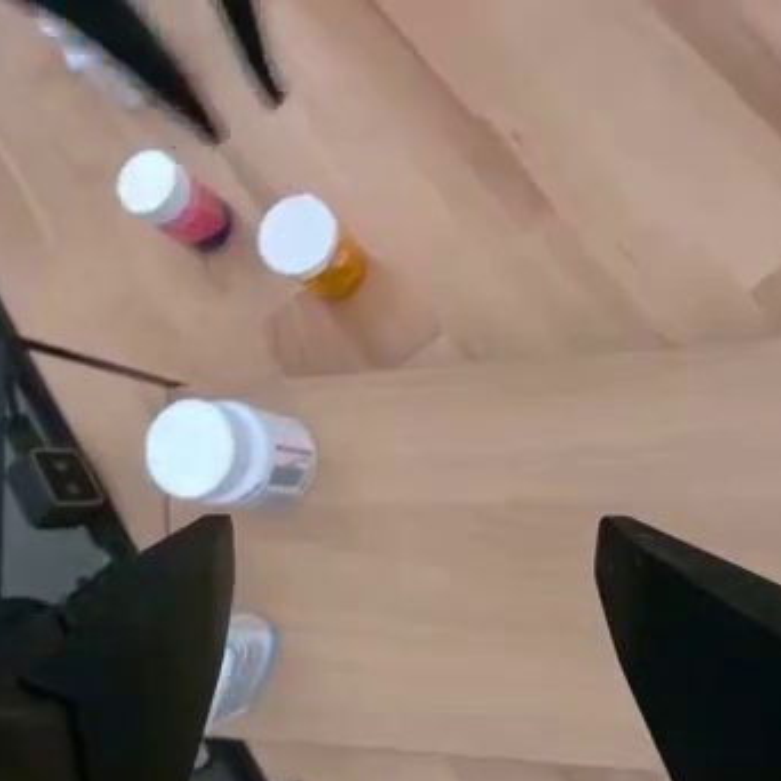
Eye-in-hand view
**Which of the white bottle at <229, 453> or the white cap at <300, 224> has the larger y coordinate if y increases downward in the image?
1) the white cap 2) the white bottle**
2

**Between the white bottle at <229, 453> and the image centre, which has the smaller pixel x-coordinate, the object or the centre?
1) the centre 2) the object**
2

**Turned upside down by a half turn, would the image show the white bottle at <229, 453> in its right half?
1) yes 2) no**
1

